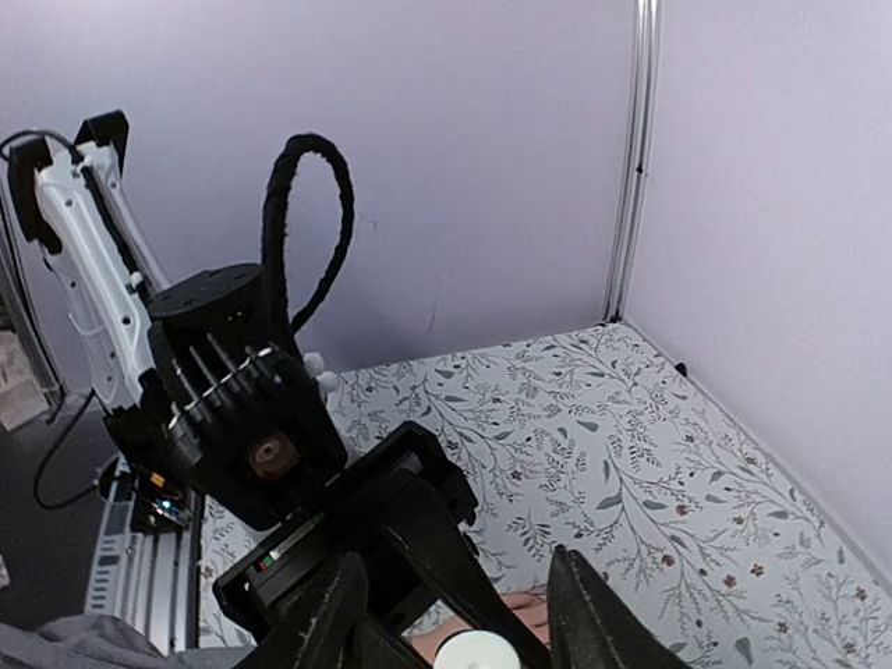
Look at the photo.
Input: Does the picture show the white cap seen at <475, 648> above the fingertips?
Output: No.
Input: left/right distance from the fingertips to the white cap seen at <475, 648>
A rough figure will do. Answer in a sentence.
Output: Relative to the jaws, the side-to-side position of the white cap seen at <475, 648> is 4 millimetres to the right.
